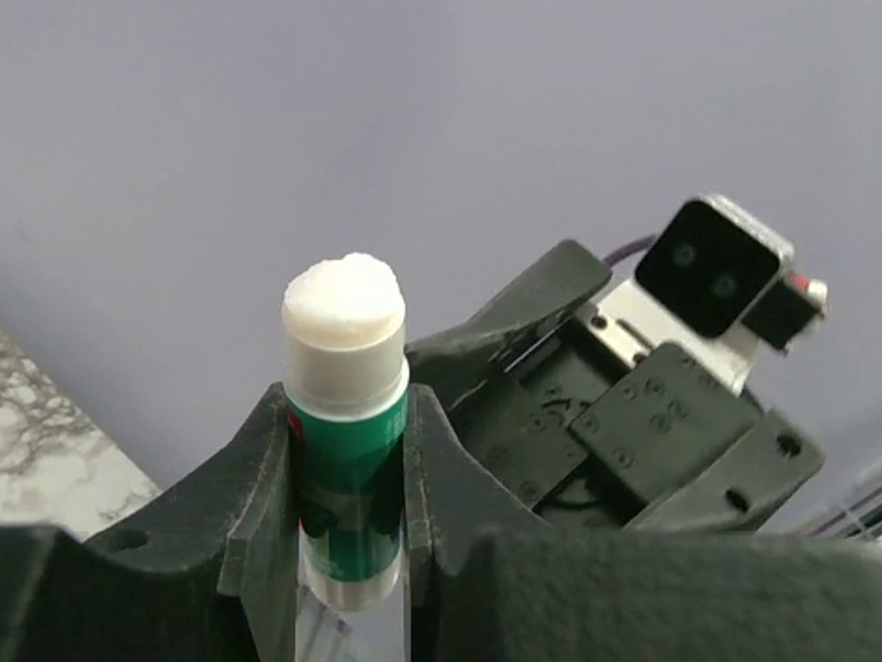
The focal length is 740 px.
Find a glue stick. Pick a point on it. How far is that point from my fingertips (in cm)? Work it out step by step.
Where the fingertips would meet: at (356, 401), depth ~ 14.9 cm
Glue stick: at (342, 307), depth ~ 10.3 cm
Ahead = object depth - fingertip depth = 10.3 - 14.9 = -4.6 cm
Right of the fingertips ~ 0.0 cm
Down from the fingertips ~ -1.9 cm
Distance = sqrt(ahead**2 + right**2 + down**2) = sqrt((-4.6)**2 + 0.0**2 + (-1.9)**2) = 5.0 cm
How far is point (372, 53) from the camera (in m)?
0.68
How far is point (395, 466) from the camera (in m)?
0.12
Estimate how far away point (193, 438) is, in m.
0.82
